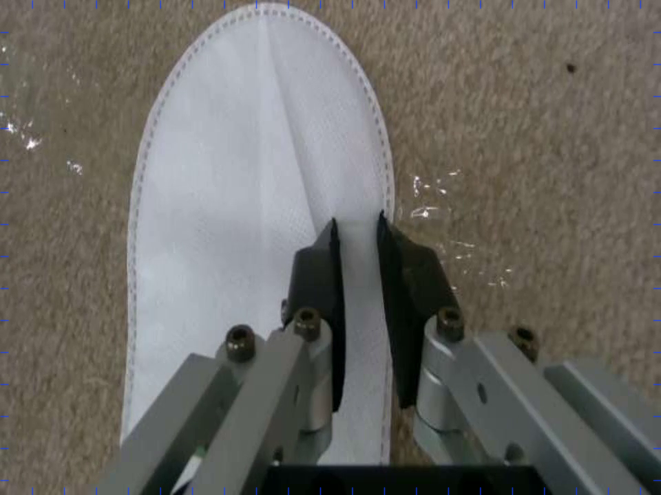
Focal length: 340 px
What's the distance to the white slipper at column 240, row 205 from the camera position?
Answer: 15.4 centimetres.
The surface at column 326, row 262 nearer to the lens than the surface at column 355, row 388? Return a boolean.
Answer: True
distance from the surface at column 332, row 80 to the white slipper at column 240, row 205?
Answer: 6.0 centimetres.
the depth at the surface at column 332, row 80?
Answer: 15.0 centimetres.
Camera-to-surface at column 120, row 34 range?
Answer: 18.3 centimetres.
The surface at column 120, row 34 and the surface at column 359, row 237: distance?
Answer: 15.9 centimetres.
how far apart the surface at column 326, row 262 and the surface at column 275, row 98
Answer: 7.4 centimetres.
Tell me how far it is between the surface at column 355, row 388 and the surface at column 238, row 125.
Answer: 10.3 centimetres.
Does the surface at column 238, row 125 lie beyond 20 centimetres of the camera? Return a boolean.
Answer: False
